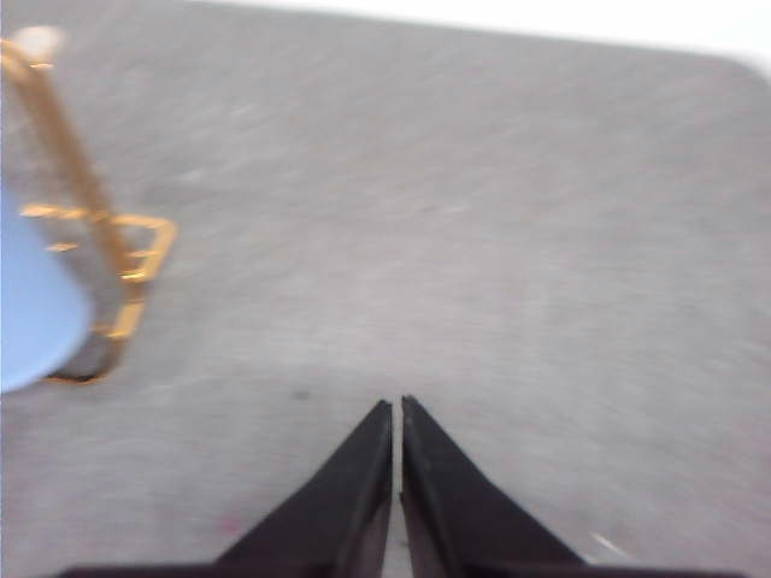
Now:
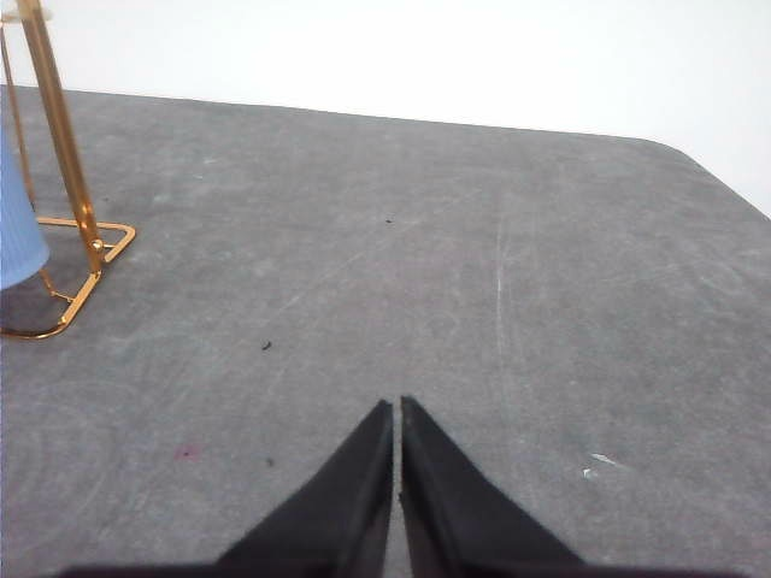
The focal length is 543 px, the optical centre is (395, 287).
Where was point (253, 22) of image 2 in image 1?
out of view
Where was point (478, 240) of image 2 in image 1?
[524, 239]
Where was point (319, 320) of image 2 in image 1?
[352, 360]
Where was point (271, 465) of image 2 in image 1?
hidden
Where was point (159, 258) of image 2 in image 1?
[195, 269]
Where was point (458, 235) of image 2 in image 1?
[502, 230]
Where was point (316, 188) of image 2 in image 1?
[354, 155]
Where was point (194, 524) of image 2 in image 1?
out of view
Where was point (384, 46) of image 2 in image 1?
out of view
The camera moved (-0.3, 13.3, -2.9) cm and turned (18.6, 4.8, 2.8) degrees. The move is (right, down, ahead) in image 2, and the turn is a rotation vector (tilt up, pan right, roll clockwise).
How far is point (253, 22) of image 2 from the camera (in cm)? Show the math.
Same point in image 1: out of view, so can't triangulate
Depth by eye ~ 63.3 cm
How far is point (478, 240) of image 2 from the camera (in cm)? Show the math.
Same point in image 1: (524, 239)
Lens distortion: small
Corrected for the turn = (524, 239) rotated by (-18.6, -4.8, -2.8) degrees = (481, 412)
Parallax in y = 412 - 240 = 172 px
Pixels from centre = 412 - 287 = 125 px
Depth = (focal length * move down - pixels from centre * move ahead) / parallax = (543 * 13.3 - 125 * (-2.9)) / 172 = (7221.9 - (-362.5)) / 172 = 7584.4 / 172 = 44.1 cm
